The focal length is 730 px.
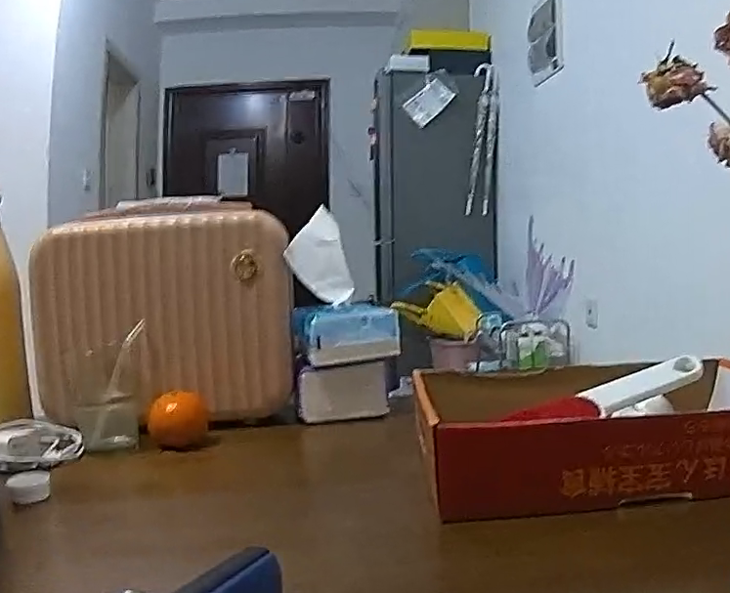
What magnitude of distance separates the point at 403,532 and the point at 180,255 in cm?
42.8

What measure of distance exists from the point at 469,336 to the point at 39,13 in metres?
2.288

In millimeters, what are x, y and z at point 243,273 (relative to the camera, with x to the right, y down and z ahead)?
(-131, -26, 784)

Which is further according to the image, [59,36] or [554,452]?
[59,36]

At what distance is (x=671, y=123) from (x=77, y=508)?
1.595m

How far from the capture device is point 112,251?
764 mm

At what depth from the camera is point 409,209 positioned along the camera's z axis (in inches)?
132.82

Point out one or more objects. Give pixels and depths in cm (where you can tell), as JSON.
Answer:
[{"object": "glass", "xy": [107, 402]}, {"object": "long white handle", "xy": [643, 389], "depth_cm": 57.5}, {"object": "brown wooden table", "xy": [365, 563], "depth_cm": 42.6}, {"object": "orange", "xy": [179, 418], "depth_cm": 70.7}, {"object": "shallow red cardboard box", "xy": [638, 475], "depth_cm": 47.8}, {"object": "pink suitcase", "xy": [169, 314], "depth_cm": 77.5}]

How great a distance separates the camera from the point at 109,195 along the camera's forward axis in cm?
418.0

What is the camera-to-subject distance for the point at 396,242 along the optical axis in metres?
3.377

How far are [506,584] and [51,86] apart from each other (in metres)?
2.949

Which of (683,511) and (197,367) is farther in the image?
(197,367)

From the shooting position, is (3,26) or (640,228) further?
(3,26)

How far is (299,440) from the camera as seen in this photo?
2.414 feet

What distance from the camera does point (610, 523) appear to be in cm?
45.9

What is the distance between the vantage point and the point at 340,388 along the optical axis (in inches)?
31.68

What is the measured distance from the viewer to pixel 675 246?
1651 millimetres

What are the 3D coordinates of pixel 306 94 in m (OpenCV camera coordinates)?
(-0.447, -1.417, 5.015)
